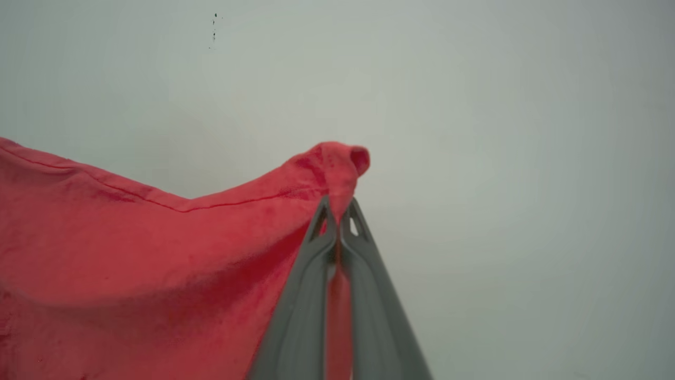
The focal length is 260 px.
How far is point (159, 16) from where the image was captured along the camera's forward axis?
1.630ft

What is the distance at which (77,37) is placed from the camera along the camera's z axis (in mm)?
527

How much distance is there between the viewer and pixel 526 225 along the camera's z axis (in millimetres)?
330

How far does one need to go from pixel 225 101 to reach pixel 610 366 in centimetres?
75.2

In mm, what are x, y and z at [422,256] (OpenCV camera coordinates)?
(127, 103, 376)

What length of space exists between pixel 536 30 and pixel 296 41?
378 mm

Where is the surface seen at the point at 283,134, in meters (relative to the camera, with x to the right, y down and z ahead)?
(-0.091, -0.091, 0.450)

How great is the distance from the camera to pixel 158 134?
20.37 inches

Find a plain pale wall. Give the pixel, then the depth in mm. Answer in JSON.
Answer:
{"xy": [501, 132], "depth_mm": 377}

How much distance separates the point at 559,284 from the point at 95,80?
2.998ft

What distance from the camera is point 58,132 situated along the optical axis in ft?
1.882

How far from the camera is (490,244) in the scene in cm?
34.7

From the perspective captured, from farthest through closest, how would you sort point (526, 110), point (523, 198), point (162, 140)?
point (162, 140), point (526, 110), point (523, 198)

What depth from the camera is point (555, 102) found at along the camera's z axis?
363mm

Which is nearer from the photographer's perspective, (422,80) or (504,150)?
(504,150)

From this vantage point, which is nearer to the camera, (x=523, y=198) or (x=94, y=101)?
(x=523, y=198)

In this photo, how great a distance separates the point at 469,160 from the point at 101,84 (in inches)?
28.74

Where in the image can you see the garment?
[132, 238]

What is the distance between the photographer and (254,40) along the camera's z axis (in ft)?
1.544
